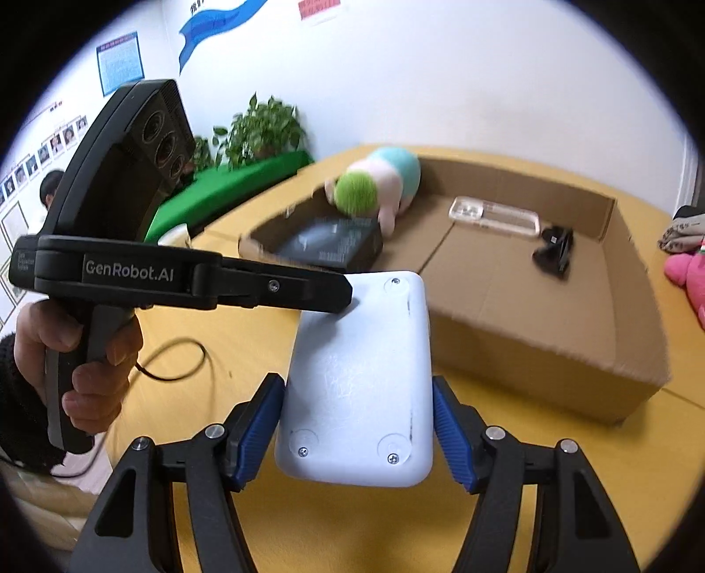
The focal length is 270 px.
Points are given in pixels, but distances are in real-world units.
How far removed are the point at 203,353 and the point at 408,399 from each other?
27.8 cm

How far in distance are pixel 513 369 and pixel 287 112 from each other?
4.466 ft

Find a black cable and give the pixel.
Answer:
[176, 362]

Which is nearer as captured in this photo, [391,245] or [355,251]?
[355,251]

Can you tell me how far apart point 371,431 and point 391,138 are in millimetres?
1124

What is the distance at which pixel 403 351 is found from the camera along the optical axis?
109mm

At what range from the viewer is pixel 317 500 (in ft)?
0.527

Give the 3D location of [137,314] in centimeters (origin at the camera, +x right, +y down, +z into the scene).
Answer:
(-39.4, 1.7, 38.4)

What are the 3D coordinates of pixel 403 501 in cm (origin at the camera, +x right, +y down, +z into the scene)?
(3.5, 13.6, 15.1)

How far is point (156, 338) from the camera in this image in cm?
32.4

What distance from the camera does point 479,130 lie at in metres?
0.724

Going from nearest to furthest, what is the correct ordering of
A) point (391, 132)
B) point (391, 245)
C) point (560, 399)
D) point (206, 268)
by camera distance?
point (206, 268) → point (560, 399) → point (391, 245) → point (391, 132)

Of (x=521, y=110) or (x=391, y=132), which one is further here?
(x=391, y=132)

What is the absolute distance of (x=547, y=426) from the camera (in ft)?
0.533

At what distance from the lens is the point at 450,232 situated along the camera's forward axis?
0.376m

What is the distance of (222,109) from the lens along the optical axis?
1.301 meters

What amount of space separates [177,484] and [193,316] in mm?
238

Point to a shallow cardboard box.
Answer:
(551, 348)

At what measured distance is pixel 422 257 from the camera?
1.120 ft
